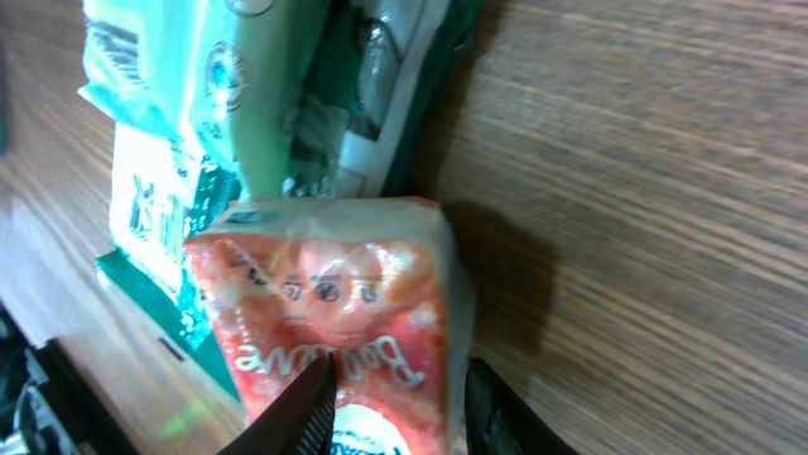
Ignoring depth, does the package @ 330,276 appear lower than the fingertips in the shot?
No.
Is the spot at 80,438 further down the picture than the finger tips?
Yes.
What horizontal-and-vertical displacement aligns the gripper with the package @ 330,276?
Move 1.4 cm left and 2.9 cm up.
